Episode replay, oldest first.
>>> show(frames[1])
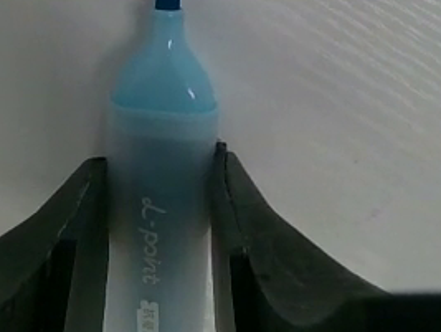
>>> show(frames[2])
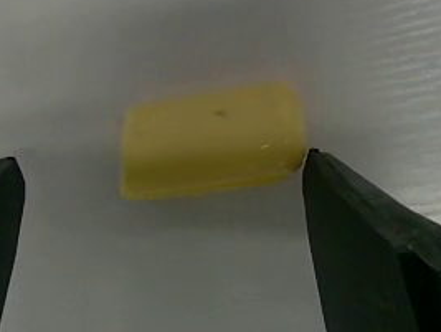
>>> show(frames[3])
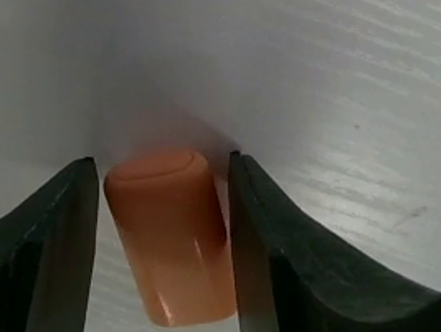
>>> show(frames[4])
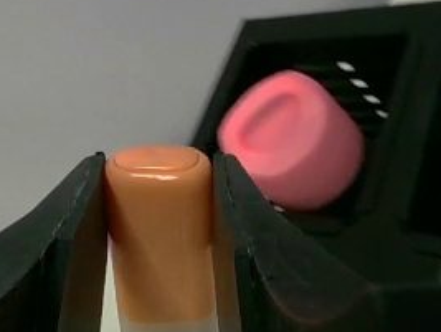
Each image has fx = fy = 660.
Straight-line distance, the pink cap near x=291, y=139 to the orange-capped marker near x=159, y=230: 84 mm.
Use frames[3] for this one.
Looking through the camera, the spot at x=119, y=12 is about 135 mm away.
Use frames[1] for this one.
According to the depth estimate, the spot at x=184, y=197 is 141 mm from the camera.
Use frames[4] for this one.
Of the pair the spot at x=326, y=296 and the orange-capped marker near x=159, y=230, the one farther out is the orange-capped marker near x=159, y=230.
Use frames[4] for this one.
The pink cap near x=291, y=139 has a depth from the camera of 213 mm.
